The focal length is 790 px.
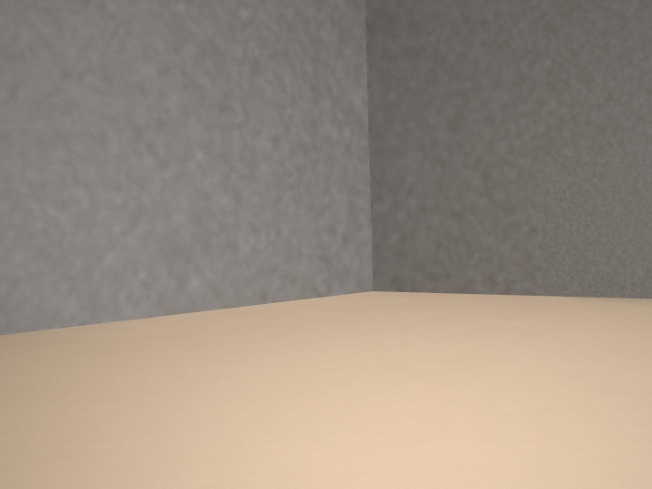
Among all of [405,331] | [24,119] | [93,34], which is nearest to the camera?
[405,331]

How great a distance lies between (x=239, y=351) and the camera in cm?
299

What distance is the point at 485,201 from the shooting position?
5142mm

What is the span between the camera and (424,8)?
540cm

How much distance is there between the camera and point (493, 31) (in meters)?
5.05

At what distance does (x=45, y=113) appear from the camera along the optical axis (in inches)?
153

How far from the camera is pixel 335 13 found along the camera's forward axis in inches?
217

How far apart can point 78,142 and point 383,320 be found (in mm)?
1753

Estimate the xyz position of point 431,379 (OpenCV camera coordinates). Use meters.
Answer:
(0.30, 0.37, 2.29)

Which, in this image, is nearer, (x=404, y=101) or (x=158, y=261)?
(x=158, y=261)

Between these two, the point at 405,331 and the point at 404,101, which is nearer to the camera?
the point at 405,331

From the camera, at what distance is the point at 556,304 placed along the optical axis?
4337mm

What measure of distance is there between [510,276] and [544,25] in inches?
63.1

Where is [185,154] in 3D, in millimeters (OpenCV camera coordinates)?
(-798, -513, 4527)

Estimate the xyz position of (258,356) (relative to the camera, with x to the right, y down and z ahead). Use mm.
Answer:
(-227, 372, 2836)

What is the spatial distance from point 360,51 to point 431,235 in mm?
1460

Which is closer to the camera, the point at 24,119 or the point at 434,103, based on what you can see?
the point at 24,119

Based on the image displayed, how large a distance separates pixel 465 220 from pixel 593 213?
888mm

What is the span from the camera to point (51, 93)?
3906 millimetres

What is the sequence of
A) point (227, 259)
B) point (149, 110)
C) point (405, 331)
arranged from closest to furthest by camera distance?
point (405, 331)
point (149, 110)
point (227, 259)

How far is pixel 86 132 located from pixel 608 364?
9.16 ft

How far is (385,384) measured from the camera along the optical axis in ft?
7.36

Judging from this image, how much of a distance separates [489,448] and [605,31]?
12.0 feet
